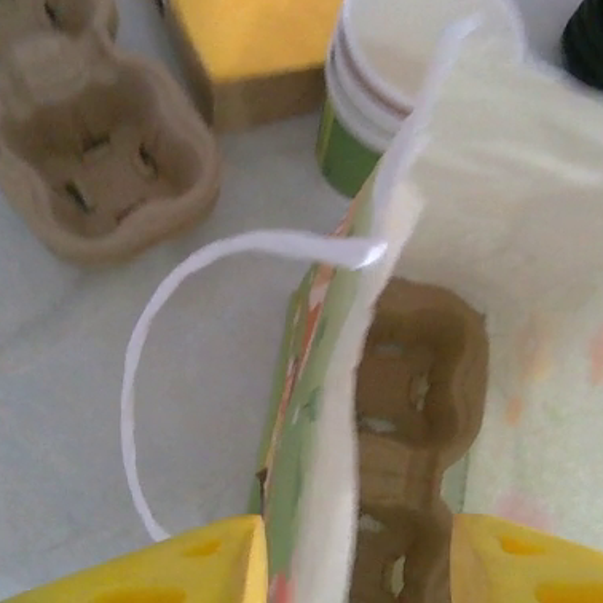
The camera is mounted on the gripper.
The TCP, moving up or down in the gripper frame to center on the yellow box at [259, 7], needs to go 3 inches up.
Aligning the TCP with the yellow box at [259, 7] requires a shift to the left.
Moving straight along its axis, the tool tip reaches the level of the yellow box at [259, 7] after 14 inches.
